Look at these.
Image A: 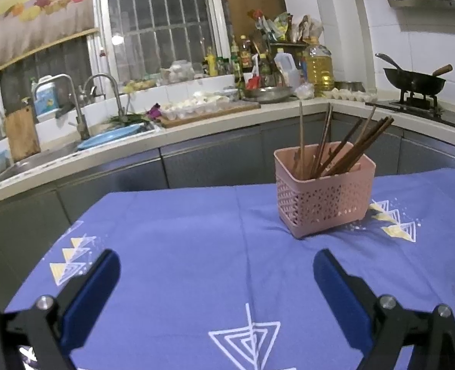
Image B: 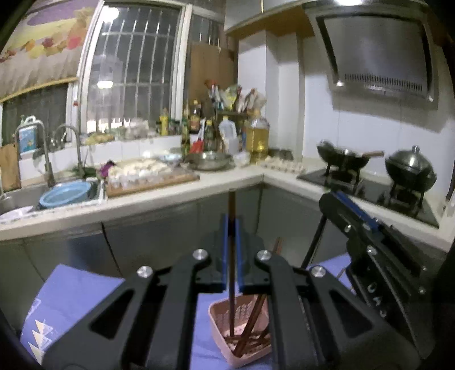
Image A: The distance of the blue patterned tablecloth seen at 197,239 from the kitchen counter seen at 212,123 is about 487 mm.
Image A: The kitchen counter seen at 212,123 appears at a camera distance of 780 mm.
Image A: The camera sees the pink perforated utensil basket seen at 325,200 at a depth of 343 mm.
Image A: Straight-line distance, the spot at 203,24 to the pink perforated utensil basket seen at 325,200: 1476 mm.
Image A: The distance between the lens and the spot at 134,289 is 299 mm.
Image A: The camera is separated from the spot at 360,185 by 348 mm.
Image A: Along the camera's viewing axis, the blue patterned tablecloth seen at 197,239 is 394 mm out.
